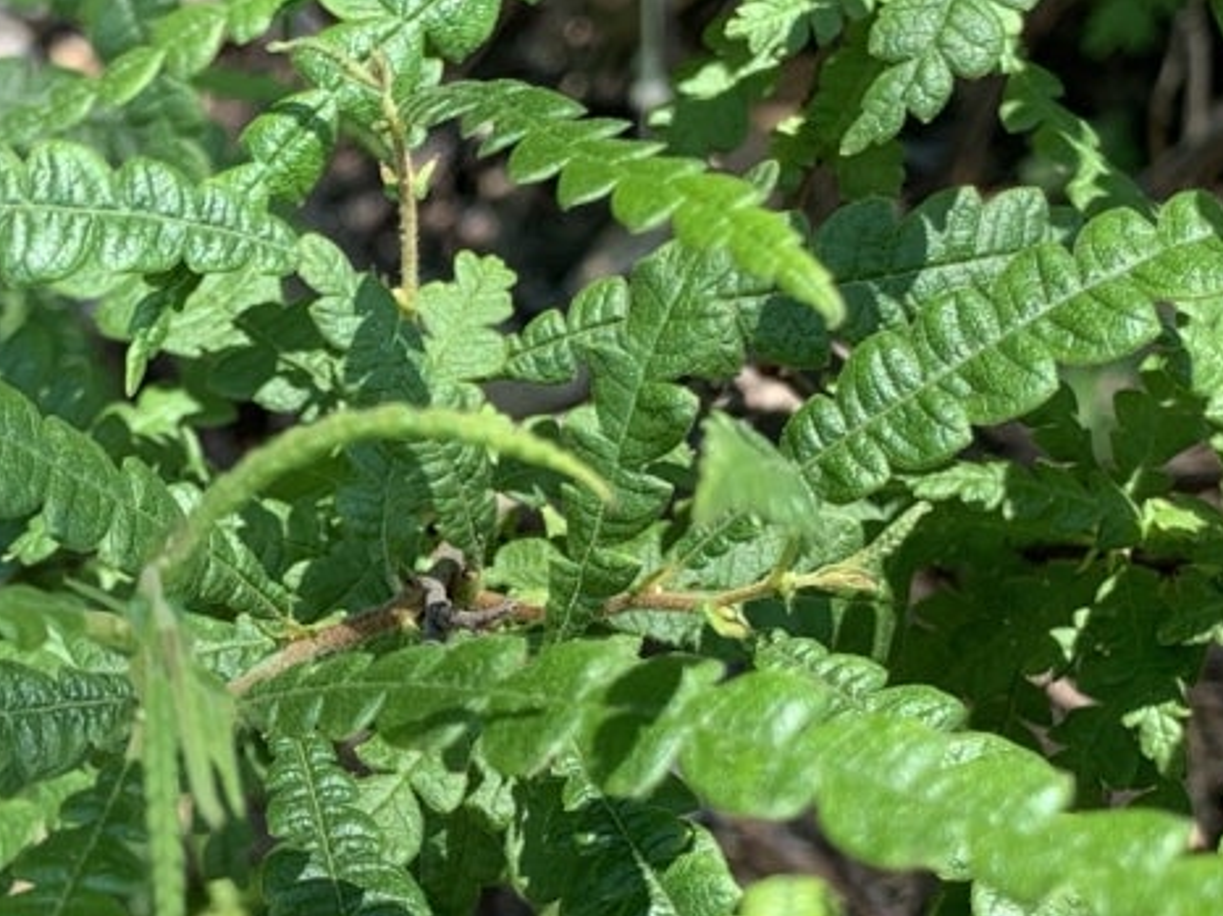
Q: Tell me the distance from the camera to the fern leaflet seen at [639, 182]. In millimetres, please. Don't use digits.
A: Three hundred fifty-two millimetres
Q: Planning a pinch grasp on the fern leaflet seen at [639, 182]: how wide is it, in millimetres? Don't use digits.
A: Eleven millimetres
